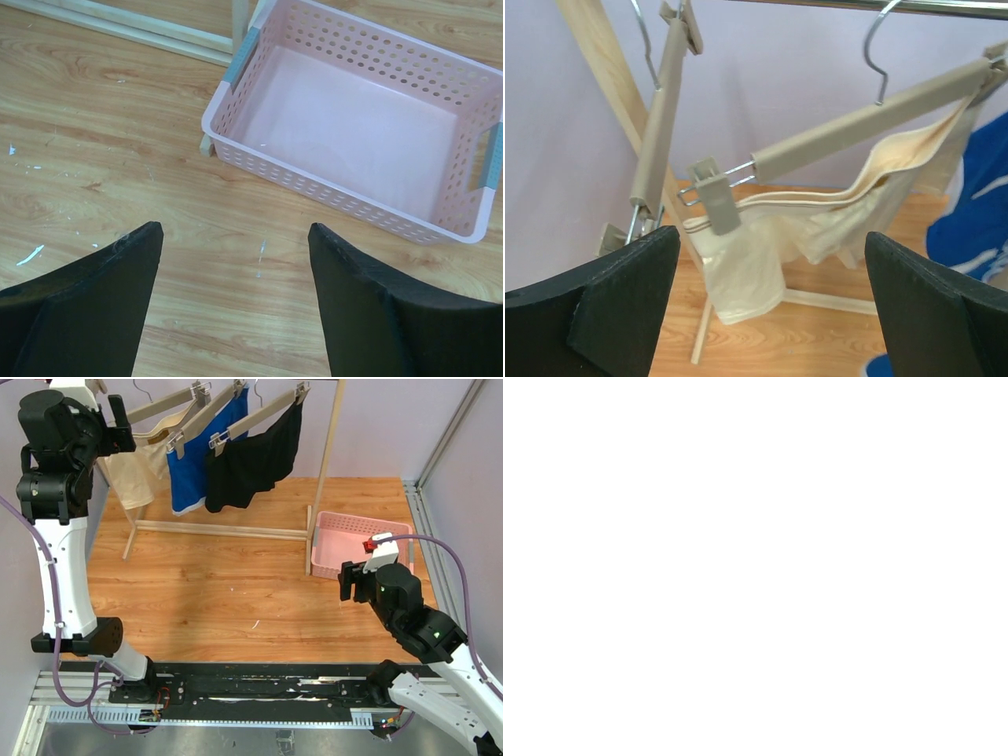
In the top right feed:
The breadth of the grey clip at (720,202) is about 21 millimeters.
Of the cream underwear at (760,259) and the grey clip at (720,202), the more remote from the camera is the cream underwear.
